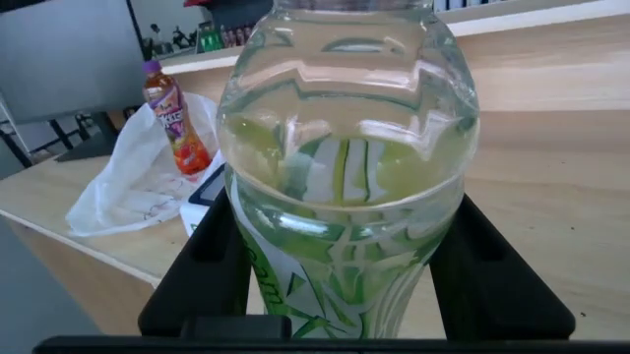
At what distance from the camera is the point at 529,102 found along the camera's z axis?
21.07 inches

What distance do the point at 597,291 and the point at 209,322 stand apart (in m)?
0.343

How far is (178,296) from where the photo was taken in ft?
0.230

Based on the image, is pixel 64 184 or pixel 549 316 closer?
pixel 549 316

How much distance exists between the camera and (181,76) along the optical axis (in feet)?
3.177

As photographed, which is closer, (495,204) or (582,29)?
(495,204)

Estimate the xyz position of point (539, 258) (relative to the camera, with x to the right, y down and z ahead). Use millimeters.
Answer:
(220, 82, 310)

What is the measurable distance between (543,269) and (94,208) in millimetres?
659

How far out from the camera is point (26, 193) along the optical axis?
83.3cm

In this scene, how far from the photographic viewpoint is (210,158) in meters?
0.675

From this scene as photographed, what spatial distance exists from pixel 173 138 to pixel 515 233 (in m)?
0.577

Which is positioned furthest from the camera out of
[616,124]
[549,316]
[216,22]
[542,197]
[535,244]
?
[216,22]

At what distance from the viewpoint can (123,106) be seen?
2.957 ft

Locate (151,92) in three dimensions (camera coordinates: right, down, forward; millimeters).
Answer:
(-291, -147, 580)

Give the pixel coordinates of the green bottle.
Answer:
[346, 128]

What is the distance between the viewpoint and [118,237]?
528 millimetres

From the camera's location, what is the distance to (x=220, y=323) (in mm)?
62
